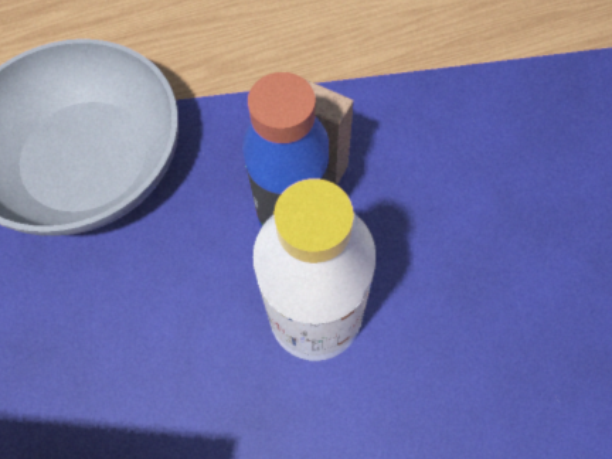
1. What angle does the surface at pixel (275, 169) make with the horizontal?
roughly 71 degrees
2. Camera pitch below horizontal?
roughly 67 degrees
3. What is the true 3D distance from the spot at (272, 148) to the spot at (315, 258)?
roughly 7 centimetres
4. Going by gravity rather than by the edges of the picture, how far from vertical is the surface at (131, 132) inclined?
roughly 90 degrees
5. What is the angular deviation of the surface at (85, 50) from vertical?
roughly 12 degrees
